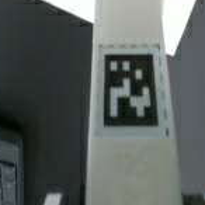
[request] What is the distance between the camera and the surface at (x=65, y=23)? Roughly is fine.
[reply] ~21 cm
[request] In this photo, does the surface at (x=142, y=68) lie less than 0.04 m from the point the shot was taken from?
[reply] no
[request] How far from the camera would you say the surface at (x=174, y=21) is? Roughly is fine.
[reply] ~18 cm
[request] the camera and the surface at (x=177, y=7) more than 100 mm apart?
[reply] yes
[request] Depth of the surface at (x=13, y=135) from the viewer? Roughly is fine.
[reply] ~27 cm
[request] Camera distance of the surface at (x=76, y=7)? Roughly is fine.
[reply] ~17 cm
